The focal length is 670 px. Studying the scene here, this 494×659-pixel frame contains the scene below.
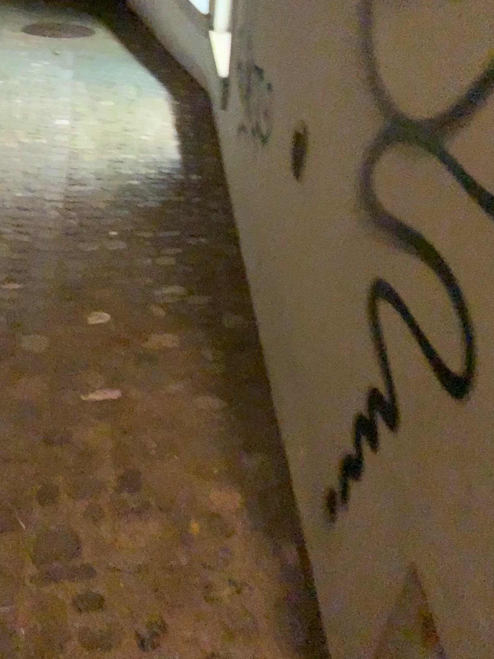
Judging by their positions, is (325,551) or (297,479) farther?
(297,479)

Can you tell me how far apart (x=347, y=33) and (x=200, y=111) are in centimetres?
320

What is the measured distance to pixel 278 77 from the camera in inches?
82.8

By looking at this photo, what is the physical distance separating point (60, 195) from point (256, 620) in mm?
2247

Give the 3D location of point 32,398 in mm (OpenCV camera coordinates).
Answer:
(-587, 188, 1815)

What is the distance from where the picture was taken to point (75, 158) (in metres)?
3.44

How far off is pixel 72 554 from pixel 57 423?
43cm

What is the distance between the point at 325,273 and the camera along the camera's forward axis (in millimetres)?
1430

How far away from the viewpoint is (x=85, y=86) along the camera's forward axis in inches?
184

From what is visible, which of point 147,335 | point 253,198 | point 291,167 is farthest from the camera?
point 253,198

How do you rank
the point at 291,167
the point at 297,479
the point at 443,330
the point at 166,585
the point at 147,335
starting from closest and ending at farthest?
1. the point at 443,330
2. the point at 166,585
3. the point at 297,479
4. the point at 291,167
5. the point at 147,335

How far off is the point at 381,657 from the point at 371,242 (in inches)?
24.2

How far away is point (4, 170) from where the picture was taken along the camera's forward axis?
3.21 m

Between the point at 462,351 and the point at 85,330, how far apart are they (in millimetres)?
1579

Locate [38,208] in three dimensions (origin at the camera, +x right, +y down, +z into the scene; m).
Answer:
(-0.91, -0.53, 2.88)

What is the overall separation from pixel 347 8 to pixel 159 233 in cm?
160

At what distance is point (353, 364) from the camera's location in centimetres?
117

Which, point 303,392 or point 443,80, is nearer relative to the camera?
point 443,80

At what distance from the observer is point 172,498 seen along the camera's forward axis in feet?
5.07

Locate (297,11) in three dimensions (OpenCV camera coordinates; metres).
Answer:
(0.14, -0.88, 1.81)

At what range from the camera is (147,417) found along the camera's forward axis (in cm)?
178

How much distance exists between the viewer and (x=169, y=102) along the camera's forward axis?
447 cm

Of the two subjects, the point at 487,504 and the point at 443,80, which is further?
the point at 443,80
